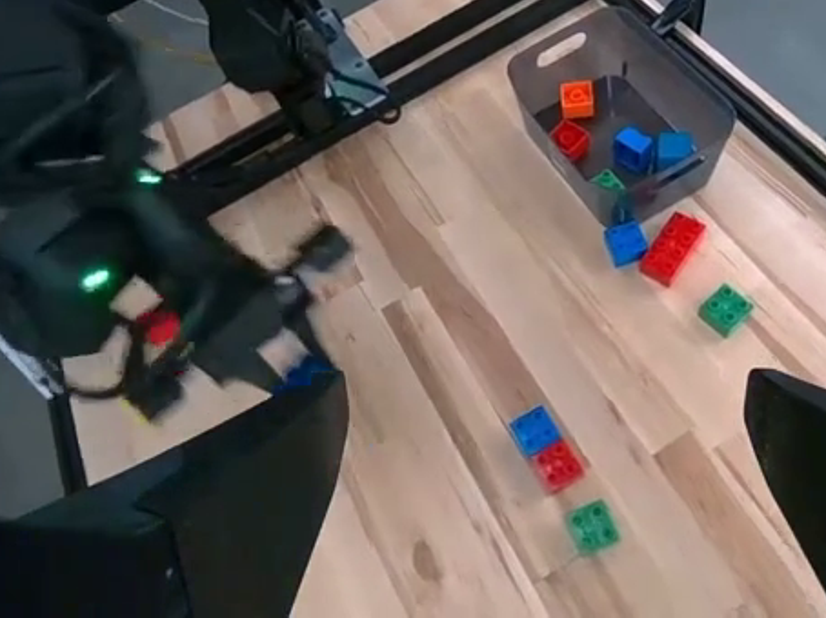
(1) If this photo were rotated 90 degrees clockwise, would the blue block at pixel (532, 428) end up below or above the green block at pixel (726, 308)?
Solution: above
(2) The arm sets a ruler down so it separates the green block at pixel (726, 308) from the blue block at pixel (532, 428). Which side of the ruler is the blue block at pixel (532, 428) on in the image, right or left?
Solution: left
